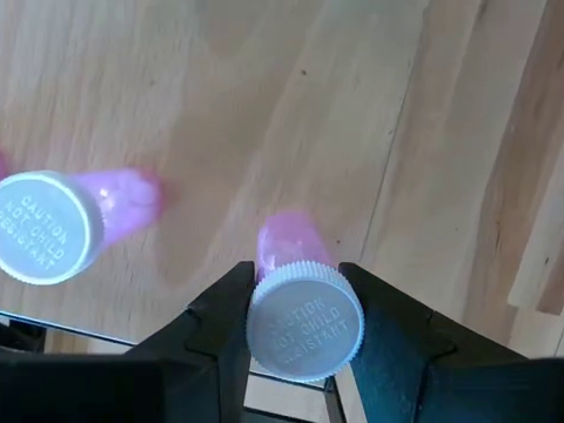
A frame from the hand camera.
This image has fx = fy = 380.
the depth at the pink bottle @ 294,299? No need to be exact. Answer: 8 centimetres.
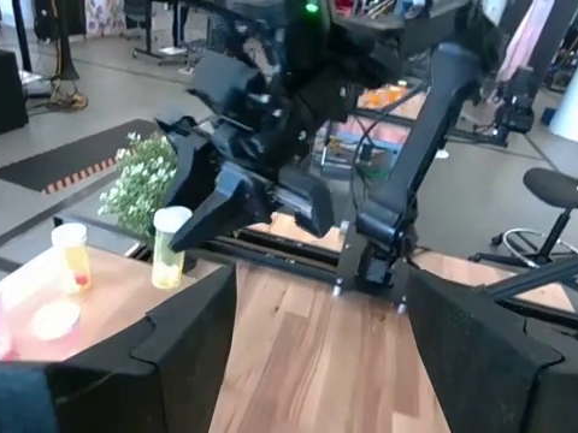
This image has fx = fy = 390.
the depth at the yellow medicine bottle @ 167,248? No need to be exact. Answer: 30 centimetres.
